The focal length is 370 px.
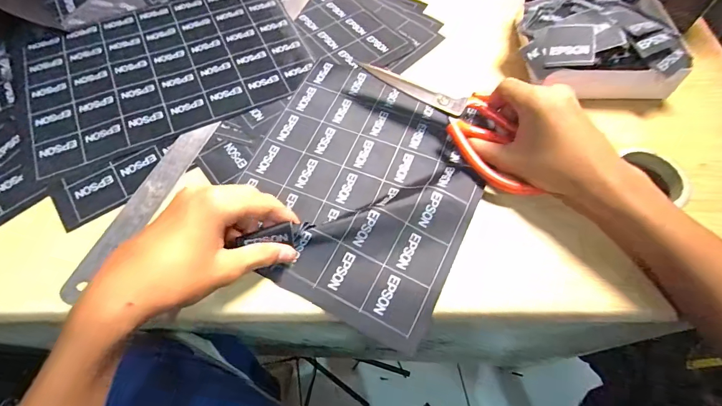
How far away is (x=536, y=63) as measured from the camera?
1.175ft

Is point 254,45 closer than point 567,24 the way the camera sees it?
No

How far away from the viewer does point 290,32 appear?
1.420 ft

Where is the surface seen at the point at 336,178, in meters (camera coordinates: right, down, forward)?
(-0.022, -0.022, 0.339)

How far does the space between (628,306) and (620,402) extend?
823 millimetres

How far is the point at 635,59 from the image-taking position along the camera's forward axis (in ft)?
1.131

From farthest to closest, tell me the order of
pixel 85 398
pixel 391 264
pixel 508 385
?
1. pixel 508 385
2. pixel 391 264
3. pixel 85 398

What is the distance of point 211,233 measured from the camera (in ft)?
0.777

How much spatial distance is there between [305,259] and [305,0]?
0.336 meters

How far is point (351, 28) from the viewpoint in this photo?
1.436ft

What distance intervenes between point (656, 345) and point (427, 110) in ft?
2.676

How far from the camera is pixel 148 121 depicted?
36.6 cm

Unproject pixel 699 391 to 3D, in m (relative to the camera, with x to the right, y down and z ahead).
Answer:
(0.627, 0.350, 0.694)

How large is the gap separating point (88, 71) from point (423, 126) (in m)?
0.355

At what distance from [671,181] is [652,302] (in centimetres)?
12.1

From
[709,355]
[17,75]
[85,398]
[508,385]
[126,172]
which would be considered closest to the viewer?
[85,398]

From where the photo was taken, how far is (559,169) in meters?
0.295

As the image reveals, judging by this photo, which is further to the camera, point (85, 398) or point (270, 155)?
point (270, 155)

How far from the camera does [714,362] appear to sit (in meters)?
0.655

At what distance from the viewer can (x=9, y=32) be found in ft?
1.379

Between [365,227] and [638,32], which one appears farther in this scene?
[638,32]

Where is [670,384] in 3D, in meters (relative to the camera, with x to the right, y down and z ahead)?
(0.633, 0.371, 0.765)

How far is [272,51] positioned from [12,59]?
28.1 cm
